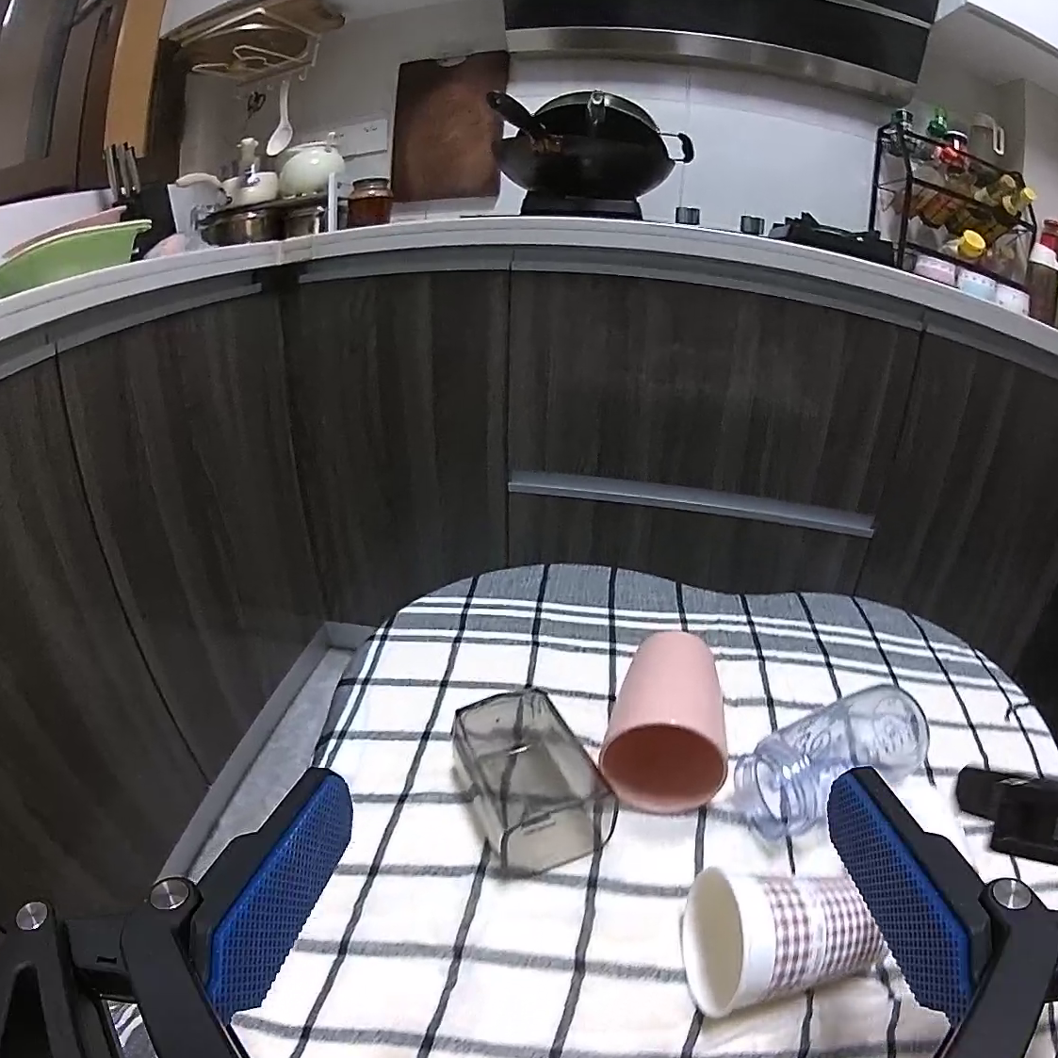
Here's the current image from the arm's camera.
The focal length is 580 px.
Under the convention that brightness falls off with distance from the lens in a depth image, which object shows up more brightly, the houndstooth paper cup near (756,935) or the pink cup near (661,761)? the houndstooth paper cup
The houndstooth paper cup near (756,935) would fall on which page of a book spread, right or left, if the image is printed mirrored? left
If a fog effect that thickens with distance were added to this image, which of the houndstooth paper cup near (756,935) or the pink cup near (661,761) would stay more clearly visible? the houndstooth paper cup
